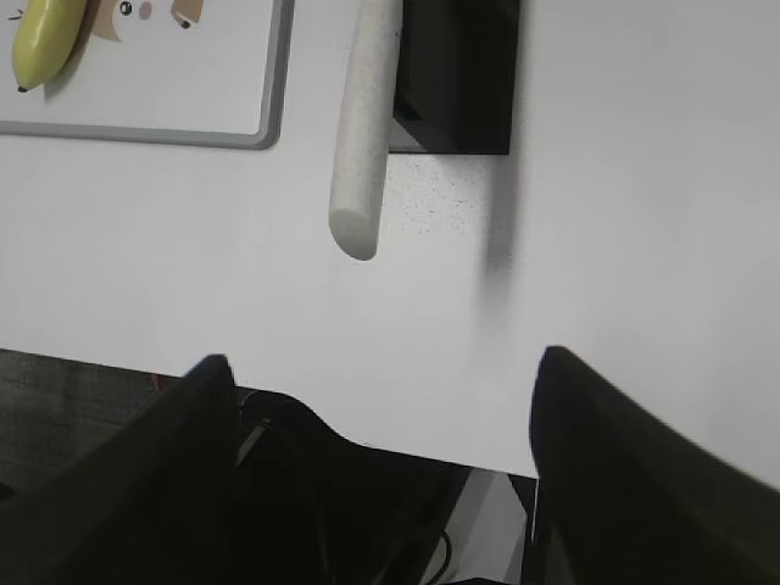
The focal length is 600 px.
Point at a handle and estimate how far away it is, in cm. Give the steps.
Position in the image: (369, 92)
Opposite edges: (340, 125), (389, 131)
Size in pixels = √((389 − 340)² + (131 − 125)²) = 49 px
True size ≈ 1.9 cm
Depth = focal length × true size ÷ size in pixels = 600 × 1.9 ÷ 49 = 23.3 cm
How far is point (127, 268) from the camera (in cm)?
43.2
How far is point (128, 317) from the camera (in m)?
0.43
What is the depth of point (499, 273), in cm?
35.8
